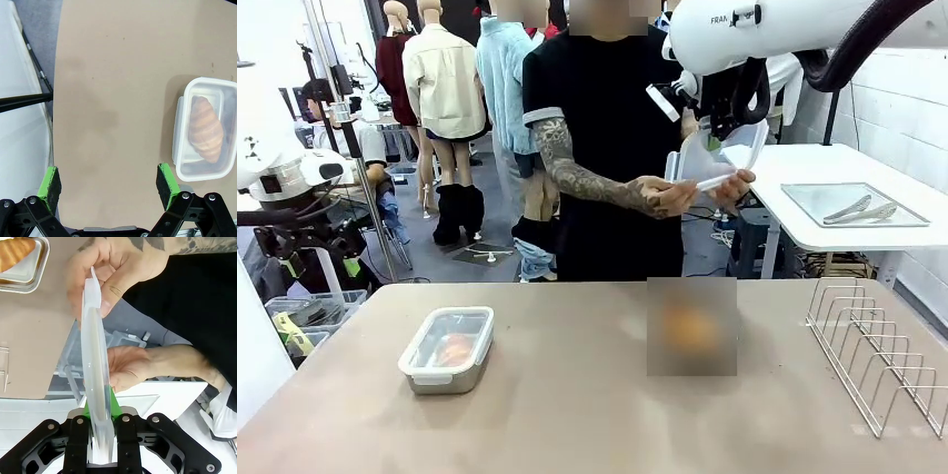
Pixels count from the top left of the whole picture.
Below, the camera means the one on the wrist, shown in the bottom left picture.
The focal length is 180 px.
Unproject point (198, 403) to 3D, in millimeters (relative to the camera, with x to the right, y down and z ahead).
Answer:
(1186, 692, 2402)

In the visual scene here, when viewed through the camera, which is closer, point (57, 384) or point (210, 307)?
point (210, 307)

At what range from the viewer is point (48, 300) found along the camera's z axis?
399 millimetres

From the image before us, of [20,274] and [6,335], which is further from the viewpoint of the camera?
[6,335]

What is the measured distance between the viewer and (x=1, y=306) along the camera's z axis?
352 mm

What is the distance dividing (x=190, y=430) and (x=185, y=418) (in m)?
0.198

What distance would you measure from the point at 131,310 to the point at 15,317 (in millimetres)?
1274

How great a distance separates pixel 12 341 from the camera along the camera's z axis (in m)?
0.417

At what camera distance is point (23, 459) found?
2.77 inches

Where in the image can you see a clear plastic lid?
[95, 350]

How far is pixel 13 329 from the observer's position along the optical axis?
0.399 metres

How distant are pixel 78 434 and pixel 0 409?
5.931ft

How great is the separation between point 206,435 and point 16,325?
2.605 m

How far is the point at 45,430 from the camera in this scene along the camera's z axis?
93mm

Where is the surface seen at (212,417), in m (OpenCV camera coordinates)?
(1.218, 0.791, 1.998)

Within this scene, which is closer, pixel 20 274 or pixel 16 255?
pixel 16 255

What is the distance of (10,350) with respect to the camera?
0.426 metres

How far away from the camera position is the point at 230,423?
66.58 inches
